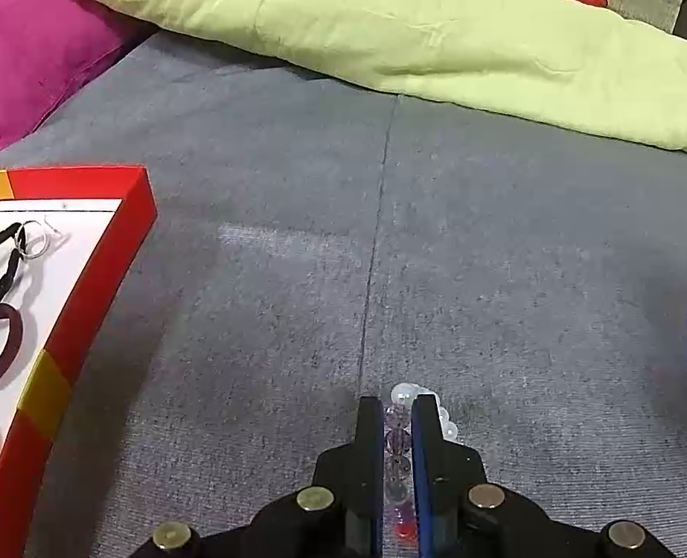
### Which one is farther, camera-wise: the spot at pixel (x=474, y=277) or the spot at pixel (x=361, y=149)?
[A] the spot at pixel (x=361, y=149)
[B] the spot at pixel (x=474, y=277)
[A] the spot at pixel (x=361, y=149)

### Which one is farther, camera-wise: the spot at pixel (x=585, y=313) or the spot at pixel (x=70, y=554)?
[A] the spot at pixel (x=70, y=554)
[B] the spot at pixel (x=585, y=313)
[B] the spot at pixel (x=585, y=313)

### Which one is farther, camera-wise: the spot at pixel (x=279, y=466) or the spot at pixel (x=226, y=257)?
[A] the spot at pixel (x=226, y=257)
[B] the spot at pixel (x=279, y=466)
[A] the spot at pixel (x=226, y=257)

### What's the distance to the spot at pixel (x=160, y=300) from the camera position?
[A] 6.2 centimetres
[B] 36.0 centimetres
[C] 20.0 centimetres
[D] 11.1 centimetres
[C] 20.0 centimetres

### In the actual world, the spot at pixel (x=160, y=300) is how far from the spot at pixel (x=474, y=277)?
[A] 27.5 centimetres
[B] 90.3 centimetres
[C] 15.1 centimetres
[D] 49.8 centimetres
[C] 15.1 centimetres

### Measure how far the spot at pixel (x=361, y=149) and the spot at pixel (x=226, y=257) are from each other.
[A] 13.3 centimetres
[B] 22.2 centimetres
[A] 13.3 centimetres

